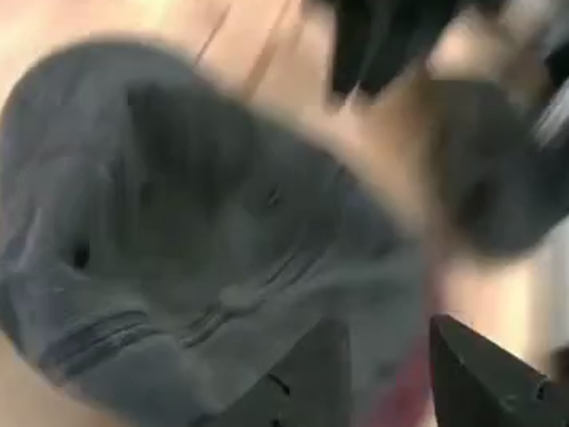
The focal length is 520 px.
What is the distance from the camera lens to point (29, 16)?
0.31 meters

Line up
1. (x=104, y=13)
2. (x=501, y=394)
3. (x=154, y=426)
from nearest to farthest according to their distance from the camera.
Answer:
1. (x=501, y=394)
2. (x=154, y=426)
3. (x=104, y=13)

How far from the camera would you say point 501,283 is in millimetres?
419

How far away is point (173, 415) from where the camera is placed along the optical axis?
0.24 m

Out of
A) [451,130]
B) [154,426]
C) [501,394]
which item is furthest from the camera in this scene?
[451,130]

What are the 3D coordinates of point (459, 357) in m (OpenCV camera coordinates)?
(0.028, 0.023, 0.080)

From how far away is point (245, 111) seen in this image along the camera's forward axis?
358mm

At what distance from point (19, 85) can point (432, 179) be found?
300 millimetres

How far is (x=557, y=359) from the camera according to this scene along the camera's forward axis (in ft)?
1.35

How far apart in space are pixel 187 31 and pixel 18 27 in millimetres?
102

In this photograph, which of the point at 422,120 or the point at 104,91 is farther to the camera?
the point at 422,120

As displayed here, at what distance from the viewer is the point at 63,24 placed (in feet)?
1.05

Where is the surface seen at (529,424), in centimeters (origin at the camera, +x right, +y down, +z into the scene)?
(3.0, 2.6, 5.8)

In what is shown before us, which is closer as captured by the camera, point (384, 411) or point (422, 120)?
point (384, 411)

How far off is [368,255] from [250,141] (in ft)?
0.36

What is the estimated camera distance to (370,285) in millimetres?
346

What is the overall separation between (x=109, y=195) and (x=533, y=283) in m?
0.36

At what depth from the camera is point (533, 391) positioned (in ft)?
0.22

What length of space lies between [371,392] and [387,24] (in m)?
0.22

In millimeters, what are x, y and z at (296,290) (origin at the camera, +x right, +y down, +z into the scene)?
(8, 48, 320)

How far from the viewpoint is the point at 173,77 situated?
1.113ft

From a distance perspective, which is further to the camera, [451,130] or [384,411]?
[451,130]

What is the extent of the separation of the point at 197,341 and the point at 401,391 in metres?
0.14
